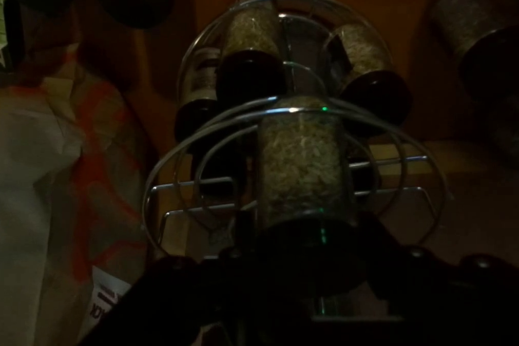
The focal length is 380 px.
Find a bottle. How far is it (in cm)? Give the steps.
Pixel: (251, 70)
Endpoints: (222, 56), (281, 51)
Size in the image = √((281 − 222)² + (56 − 51)²) = 59 px
True size ≈ 3.8 cm
Depth = focal length × true size ÷ size in the image = 380 × 3.8 ÷ 59 = 24.5 cm
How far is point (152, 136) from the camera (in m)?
0.405
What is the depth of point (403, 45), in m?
0.323
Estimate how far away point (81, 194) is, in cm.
26.2
